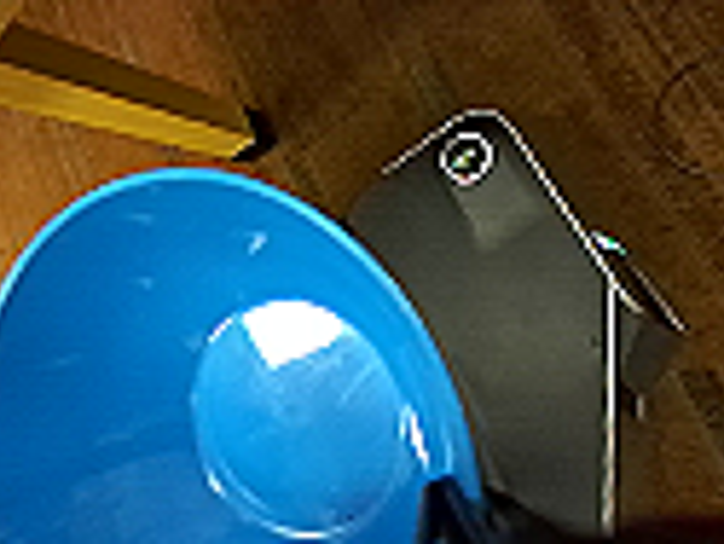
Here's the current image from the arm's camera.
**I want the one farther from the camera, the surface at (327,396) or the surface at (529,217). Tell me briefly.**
The surface at (529,217) is deeper.

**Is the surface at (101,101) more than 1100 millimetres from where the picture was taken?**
No.

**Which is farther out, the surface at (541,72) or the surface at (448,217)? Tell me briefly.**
The surface at (541,72) is the more distant one.

